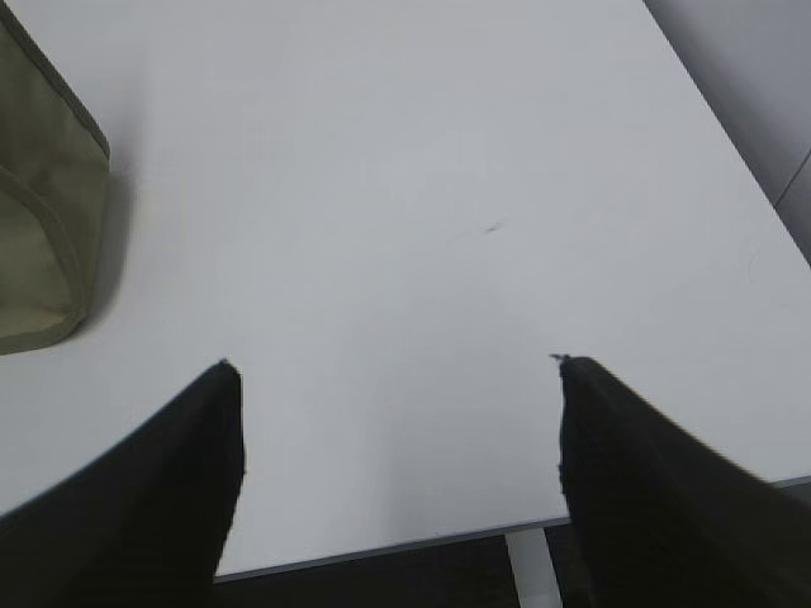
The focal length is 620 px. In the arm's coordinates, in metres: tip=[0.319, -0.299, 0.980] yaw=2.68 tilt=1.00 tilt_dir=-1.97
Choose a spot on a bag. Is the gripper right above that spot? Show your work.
Bag: pixel (55, 151)
Going straight down, the gripper lands at: (436, 572)
Gap right in the picture: about -0.227 m
Gap up in the picture: about 0.240 m
Picture right, in the arm's axes = (cos(yaw), sin(yaw)) = (cos(2.68), sin(2.68)) = (-0.895, 0.445)
Picture up, in the arm's axes = (-sin(yaw), cos(yaw)) = (-0.445, -0.895)
Move = gap right * picture right + gap up * picture up = -0.227 * (-0.895, 0.445) + 0.240 * (-0.445, -0.895) = (0.096, -0.316) m
Target = tip + move = (0.319, -0.299) + (0.096, -0.316) = (0.415, -0.615) m
Distance to move = sqrt(0.096^2 + (-0.316)^2) = 0.330 m
Lined up (within 0.02 m)? 0.330 >= 0.02, so no
